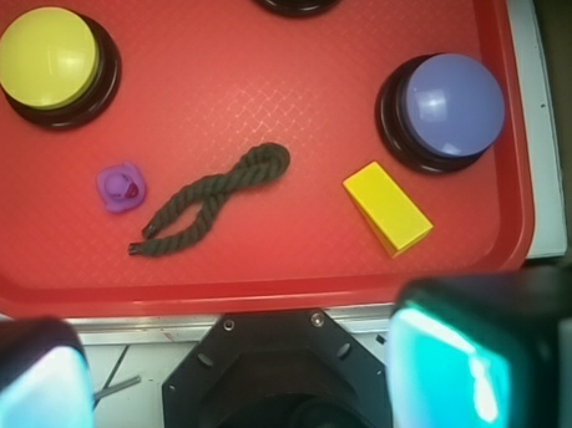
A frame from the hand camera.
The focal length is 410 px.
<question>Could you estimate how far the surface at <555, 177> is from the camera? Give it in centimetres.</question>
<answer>32.1cm</answer>
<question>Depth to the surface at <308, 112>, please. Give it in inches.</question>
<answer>11.9in</answer>
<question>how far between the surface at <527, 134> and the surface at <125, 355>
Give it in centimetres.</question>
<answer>33.9cm</answer>
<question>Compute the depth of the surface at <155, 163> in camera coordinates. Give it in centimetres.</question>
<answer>28.7cm</answer>
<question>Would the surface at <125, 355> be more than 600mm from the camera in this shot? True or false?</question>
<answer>false</answer>
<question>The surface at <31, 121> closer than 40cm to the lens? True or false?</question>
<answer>true</answer>
